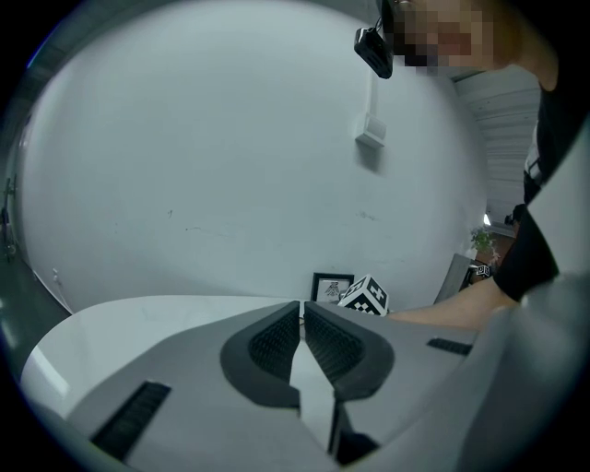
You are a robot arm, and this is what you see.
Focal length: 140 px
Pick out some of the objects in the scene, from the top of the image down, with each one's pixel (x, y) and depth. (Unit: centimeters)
- black picture frame: [317, 277]; 42.1 cm
- black and white marker cube: [365, 295]; 21.5 cm

